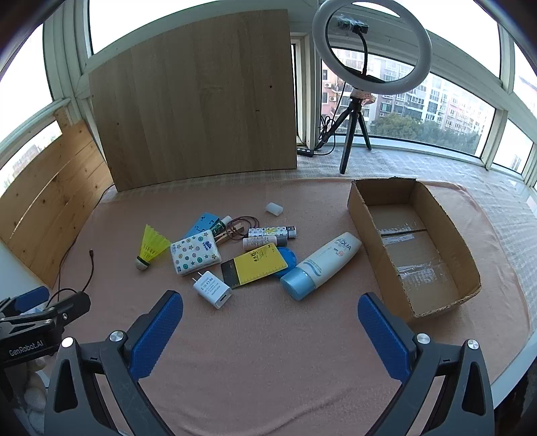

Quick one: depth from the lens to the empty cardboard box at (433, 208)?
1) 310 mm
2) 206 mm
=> 1) 310 mm
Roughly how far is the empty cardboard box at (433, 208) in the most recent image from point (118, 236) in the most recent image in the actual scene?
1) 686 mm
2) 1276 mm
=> 1) 686 mm
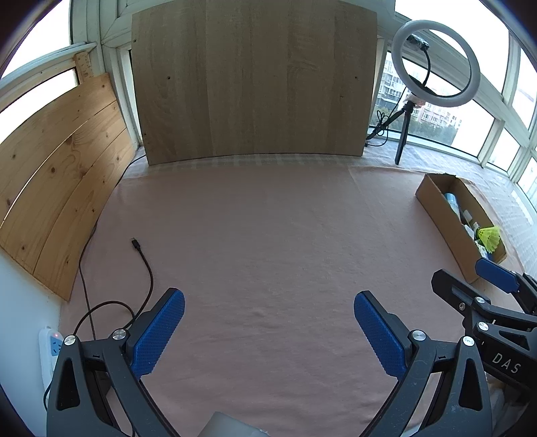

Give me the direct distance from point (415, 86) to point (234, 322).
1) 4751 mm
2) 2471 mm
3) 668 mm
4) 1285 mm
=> 3) 668 mm
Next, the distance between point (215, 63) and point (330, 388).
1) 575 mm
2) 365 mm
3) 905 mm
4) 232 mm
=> 1) 575 mm
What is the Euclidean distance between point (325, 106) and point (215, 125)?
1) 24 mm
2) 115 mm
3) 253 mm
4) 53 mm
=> 3) 253 mm
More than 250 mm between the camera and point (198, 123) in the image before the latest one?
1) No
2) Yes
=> 2) Yes
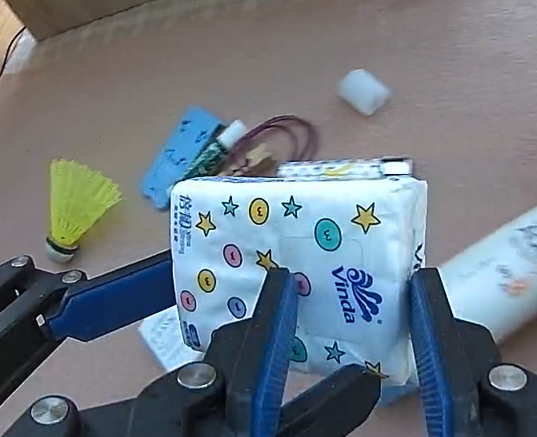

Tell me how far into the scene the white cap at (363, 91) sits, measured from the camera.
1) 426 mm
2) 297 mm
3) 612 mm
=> 2) 297 mm
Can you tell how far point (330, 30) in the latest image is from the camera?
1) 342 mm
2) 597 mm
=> 1) 342 mm
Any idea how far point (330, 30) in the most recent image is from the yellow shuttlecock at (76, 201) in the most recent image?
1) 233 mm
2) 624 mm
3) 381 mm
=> 1) 233 mm
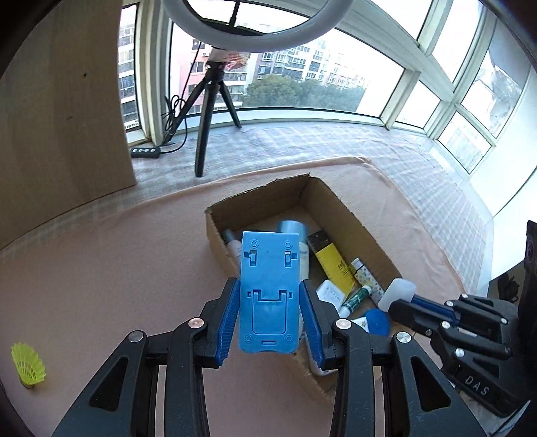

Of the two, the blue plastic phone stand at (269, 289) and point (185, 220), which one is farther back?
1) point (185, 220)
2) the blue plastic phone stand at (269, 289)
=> 1) point (185, 220)
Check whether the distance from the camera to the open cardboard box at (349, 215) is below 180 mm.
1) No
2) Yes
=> 1) No
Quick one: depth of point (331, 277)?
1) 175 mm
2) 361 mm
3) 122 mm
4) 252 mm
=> 4) 252 mm
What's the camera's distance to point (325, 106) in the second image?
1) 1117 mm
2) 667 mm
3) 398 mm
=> 3) 398 mm
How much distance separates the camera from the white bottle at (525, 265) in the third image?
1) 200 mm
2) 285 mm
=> 1) 200 mm
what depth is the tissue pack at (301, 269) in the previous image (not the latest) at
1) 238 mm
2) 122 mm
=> 2) 122 mm
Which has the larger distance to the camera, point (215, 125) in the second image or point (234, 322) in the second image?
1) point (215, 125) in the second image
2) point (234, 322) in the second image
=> 1) point (215, 125) in the second image
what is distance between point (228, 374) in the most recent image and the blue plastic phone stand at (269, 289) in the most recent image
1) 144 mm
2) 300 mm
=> 1) 144 mm
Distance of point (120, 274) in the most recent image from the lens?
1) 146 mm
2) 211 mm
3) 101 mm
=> 2) 211 mm
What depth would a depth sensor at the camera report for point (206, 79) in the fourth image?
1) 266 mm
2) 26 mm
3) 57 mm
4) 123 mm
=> 1) 266 mm
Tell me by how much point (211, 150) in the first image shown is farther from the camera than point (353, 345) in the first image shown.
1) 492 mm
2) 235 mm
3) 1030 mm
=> 2) 235 mm
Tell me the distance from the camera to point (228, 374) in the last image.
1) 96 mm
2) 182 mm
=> 2) 182 mm
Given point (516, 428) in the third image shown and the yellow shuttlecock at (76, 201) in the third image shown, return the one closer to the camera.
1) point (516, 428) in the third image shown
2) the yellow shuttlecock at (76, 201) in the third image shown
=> 1) point (516, 428) in the third image shown
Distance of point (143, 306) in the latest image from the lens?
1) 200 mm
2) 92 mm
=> 1) 200 mm
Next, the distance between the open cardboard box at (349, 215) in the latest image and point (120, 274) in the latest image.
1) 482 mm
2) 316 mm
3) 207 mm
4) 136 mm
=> 2) 316 mm
